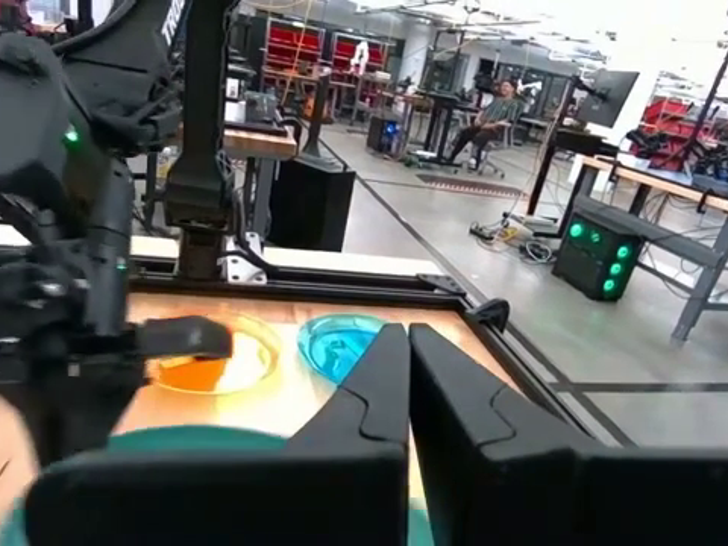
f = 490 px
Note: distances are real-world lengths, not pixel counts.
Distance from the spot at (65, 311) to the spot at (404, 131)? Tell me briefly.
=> About 5.28 m, straight-line.
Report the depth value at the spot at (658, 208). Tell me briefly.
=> About 3.58 m from the camera.
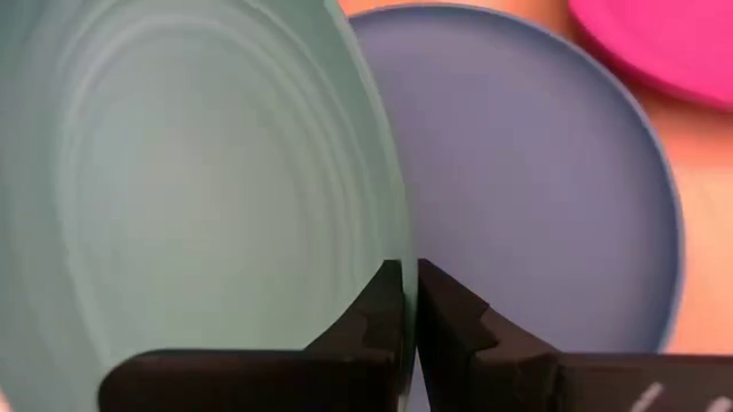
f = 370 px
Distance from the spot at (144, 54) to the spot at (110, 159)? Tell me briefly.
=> About 0.05 m, straight-line.
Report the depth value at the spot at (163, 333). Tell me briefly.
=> About 0.16 m from the camera.
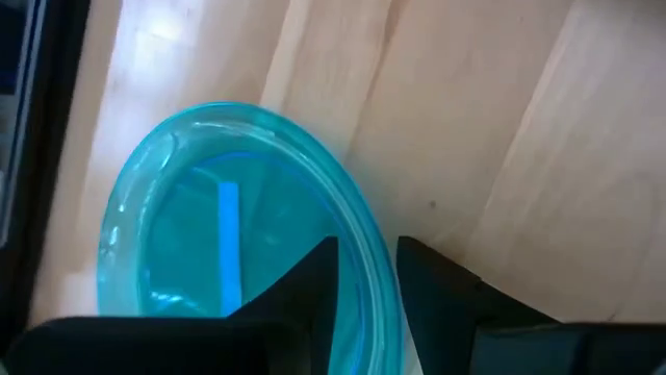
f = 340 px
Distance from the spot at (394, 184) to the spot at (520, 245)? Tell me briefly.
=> About 0.04 m, straight-line.
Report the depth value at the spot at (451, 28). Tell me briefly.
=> About 0.11 m from the camera.
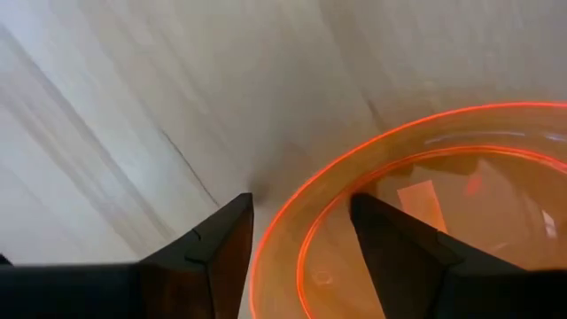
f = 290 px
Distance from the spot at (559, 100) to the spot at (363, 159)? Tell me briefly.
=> About 0.05 m, straight-line.
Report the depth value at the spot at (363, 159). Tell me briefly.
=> About 0.09 m from the camera.
